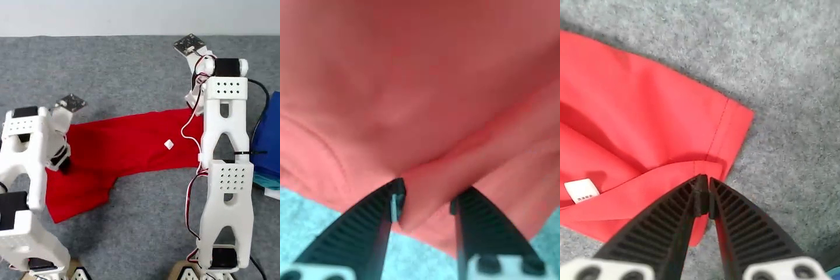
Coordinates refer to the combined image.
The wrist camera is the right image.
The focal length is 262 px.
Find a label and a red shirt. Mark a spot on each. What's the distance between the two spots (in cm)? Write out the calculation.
Label: pixel (581, 189), depth ≈ 16.1 cm
Red shirt: pixel (621, 129), depth ≈ 15.5 cm
Offset across the image ≈ 4.5 cm
Depth offset = 16.1 - 15.5 = 0.6 cm
Total distance = √(offset across the image² + depth offset²) = √(4.5² + 0.6²) = 4.5 cm
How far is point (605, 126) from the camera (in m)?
0.155
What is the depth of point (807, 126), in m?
0.182
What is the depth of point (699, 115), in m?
0.166
